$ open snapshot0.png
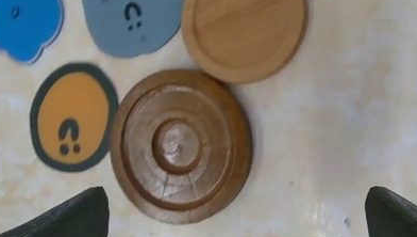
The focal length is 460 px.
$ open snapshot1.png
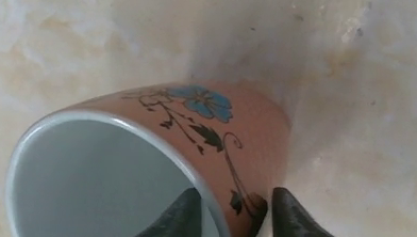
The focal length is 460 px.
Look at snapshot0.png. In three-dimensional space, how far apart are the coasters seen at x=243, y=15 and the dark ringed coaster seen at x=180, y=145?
approx. 0.101 metres

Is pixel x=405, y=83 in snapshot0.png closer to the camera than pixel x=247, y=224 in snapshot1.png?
no

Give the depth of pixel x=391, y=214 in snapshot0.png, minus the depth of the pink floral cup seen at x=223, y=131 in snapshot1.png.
-0.024 metres

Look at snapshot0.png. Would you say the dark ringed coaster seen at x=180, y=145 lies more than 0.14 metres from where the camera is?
yes

